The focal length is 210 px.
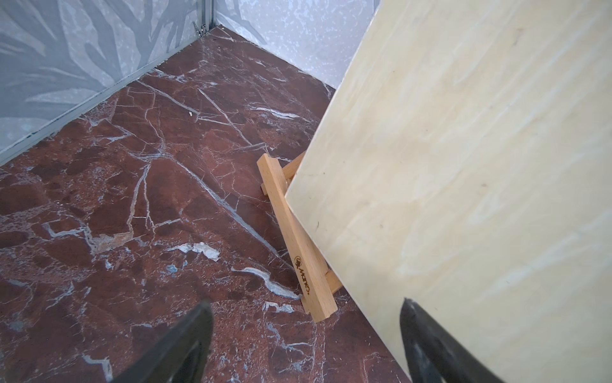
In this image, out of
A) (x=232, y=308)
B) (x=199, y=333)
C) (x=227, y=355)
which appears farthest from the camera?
(x=232, y=308)

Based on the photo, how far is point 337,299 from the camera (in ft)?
0.905

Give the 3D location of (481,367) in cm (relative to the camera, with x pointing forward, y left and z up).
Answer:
(6.0, -5.0, -4.6)

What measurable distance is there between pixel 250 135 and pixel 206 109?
0.084 meters

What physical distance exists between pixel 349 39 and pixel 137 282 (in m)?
0.577

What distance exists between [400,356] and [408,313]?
4.37 inches

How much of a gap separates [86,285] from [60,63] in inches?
11.56

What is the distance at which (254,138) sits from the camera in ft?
1.202

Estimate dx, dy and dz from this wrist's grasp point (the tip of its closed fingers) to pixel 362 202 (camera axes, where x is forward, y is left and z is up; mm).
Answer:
(92, -50, 41)

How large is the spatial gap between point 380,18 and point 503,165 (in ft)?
0.415

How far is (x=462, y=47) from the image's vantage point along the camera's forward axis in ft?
0.411

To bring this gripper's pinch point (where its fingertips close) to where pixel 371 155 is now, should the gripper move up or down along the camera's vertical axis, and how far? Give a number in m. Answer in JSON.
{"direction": "up", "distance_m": 0.077}

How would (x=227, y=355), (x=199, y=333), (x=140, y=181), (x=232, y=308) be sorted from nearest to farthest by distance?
1. (x=199, y=333)
2. (x=227, y=355)
3. (x=232, y=308)
4. (x=140, y=181)

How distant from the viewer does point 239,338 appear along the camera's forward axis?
22.1 centimetres

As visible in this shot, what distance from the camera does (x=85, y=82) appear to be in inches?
13.08

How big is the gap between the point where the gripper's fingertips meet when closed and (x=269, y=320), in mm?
171

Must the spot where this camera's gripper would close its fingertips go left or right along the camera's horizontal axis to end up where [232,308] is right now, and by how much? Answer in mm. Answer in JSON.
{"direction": "left", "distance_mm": 78}

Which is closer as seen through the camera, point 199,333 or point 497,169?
point 199,333

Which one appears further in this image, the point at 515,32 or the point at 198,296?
the point at 198,296

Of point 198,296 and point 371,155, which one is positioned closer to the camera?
point 371,155

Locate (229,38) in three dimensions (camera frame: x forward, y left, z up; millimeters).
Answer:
(493, 174, 326)

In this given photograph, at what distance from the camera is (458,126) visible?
0.131 metres

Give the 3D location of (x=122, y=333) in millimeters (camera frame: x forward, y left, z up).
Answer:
(192, 164, -120)

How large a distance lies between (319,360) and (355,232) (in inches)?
5.82

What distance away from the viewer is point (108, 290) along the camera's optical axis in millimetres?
203

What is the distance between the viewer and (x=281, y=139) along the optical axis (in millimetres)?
389

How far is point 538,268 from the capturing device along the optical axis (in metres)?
0.115
